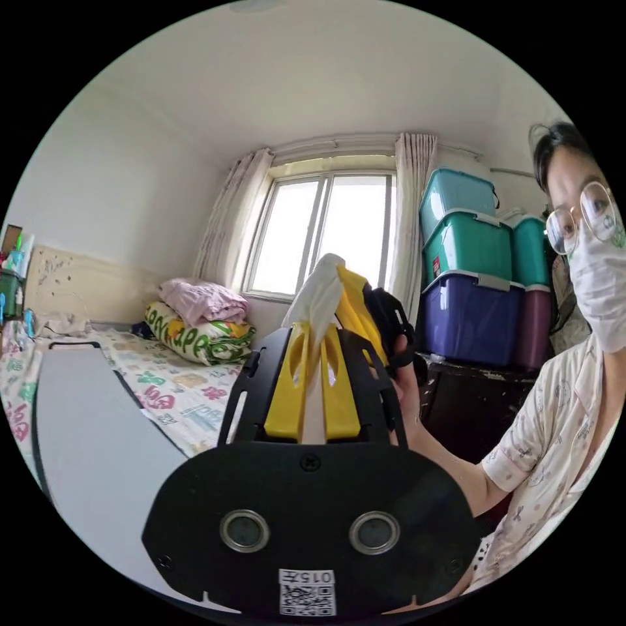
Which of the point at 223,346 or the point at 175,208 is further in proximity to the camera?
the point at 175,208

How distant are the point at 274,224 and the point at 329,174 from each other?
1162 mm

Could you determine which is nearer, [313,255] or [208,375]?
[208,375]

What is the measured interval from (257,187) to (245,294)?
64.53 inches

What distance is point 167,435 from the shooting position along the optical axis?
50.1 centimetres

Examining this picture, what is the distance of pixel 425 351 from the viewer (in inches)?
45.21

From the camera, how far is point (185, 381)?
1.04m

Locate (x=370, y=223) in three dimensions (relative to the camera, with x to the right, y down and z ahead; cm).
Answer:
(71.1, -121.2, 206.9)

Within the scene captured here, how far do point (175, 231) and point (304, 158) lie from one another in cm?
227.7

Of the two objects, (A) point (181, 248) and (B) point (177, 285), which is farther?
(A) point (181, 248)

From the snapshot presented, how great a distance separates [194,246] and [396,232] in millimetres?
2982

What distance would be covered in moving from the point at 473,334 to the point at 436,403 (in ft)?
1.30

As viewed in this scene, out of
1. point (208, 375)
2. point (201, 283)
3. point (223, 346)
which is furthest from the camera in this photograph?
point (201, 283)

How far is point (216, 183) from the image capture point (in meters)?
2.54

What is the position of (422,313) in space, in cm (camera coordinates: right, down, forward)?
(84.6, -4.3, 129.4)

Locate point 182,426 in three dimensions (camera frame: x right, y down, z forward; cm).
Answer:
(-58.2, 47.4, 60.2)

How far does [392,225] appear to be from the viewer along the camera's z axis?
1940 millimetres

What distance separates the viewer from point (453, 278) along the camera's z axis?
2.590 feet

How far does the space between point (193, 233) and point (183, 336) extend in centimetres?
205.4

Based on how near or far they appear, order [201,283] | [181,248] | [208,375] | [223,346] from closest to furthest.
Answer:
[208,375] → [223,346] → [201,283] → [181,248]

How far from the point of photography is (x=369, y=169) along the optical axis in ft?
6.79

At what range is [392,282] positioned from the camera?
4.808 ft

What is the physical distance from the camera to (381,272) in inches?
79.14
